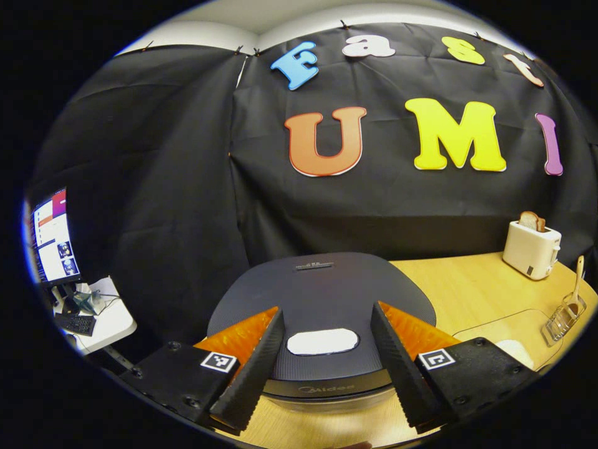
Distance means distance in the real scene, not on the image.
Measured point to point, the spot at 187,337 and the spot at 310,78 are 141.1 centimetres apart.
The range from the camera to the spot at 213,121 is 72.4 centimetres.
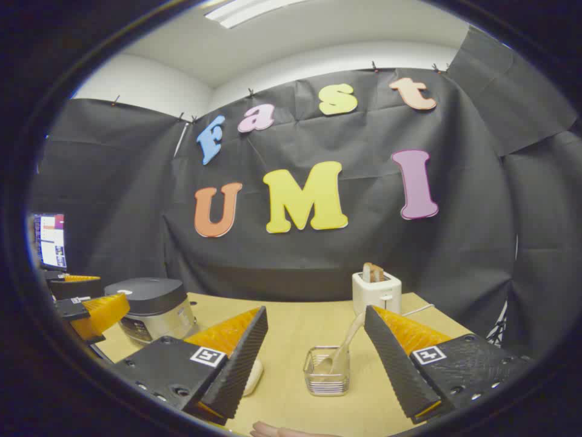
Measured point to point, the spot at 440,195 and the spot at 282,192 are 47.5 centimetres apart.
The range from the camera to the spot at 449,254 is 45.4 centimetres.
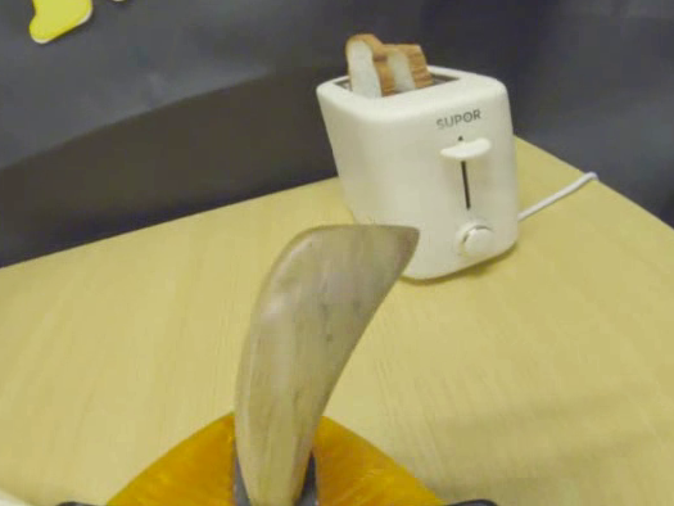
Measured point to point, the spot at 286,5 and the spot at 579,200 are 40.1 centimetres apart.
The range from the camera to the spot at 539,156 is 51.2 centimetres.
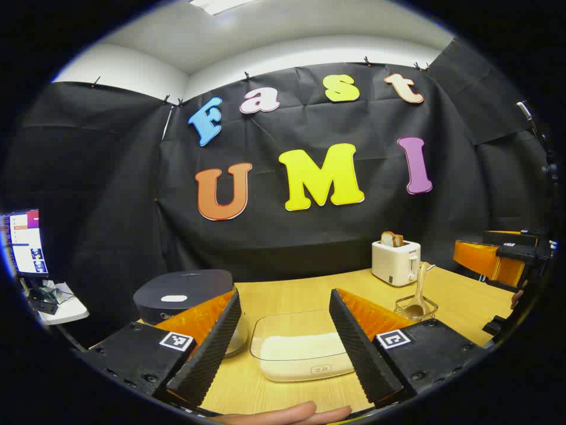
Measured point to point, the spot at 183,225 and the spot at 221,88 are 99.0 centimetres apart.
The range from the camera to the spot at 398,167 is 65.0 centimetres.
